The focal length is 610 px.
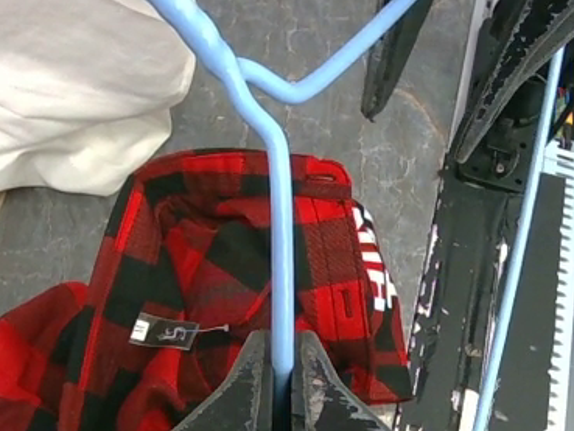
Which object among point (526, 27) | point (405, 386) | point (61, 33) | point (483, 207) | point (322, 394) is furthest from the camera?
point (483, 207)

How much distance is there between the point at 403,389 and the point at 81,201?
29.4 cm

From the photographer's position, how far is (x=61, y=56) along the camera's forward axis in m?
0.370

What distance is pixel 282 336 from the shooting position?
115 mm

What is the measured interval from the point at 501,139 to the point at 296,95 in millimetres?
473

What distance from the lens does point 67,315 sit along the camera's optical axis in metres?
0.345

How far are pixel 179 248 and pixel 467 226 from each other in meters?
0.279

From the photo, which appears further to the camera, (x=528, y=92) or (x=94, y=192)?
(x=528, y=92)

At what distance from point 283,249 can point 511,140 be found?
486mm

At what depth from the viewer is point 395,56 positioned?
176 mm

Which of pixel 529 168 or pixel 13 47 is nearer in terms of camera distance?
pixel 13 47

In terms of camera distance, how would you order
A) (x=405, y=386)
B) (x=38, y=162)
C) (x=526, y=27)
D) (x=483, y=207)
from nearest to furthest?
(x=526, y=27) < (x=405, y=386) < (x=38, y=162) < (x=483, y=207)

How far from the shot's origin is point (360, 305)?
0.341 metres

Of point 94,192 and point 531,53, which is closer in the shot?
point 531,53

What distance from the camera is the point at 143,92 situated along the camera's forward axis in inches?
16.29

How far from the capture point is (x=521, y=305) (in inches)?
19.25

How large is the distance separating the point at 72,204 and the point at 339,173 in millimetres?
254

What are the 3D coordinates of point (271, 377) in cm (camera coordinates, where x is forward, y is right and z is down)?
(10.8, -0.3, 2.9)

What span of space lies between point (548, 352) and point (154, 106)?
35.4 cm

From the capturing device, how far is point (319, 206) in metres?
0.339

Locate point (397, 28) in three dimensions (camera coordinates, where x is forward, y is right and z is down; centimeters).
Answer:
(16.7, 3.0, -5.0)

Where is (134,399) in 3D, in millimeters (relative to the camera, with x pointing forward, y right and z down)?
(306, -78, 94)

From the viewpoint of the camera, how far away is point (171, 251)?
1.145ft
